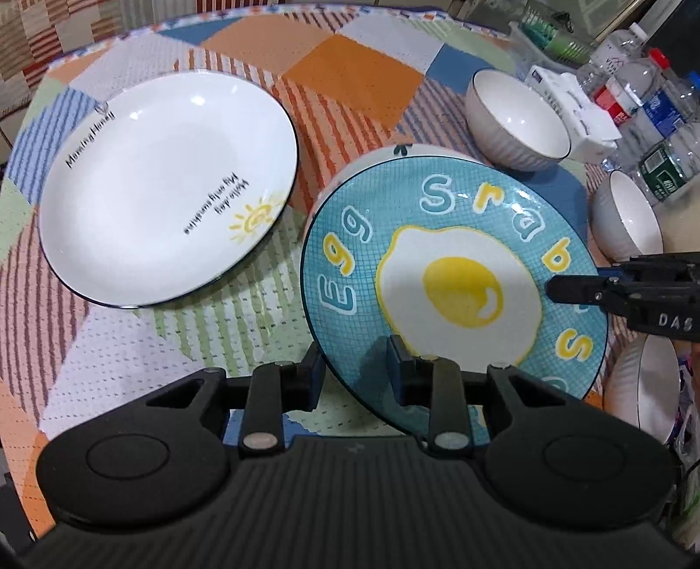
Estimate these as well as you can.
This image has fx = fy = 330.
How much distance separates the camera from pixel [591, 142] in inches? Answer: ~12.1 inches
Tell me the distance from the viewpoint to pixel [439, 228]. Answer in inches. Answer: ~8.1 inches
Work out whether pixel [301, 202] or pixel [250, 65] is the more distant one. Answer: pixel [250, 65]
I'd like the distance from the camera to pixel [432, 19]. Answer in inches. Answer: ~15.8 inches
Is the camera more than 10 inches away from pixel [529, 265]? True or false? Answer: false
How far does the camera sit from pixel [306, 87] in inches? Answer: ~10.9 inches
Tell me the distance between pixel [439, 228] and pixel [529, 265]. Answer in inches. Answer: ~2.8 inches
What's the length of the vector from pixel [250, 65] to pixel [306, 87] in inches? Answer: ~2.7 inches
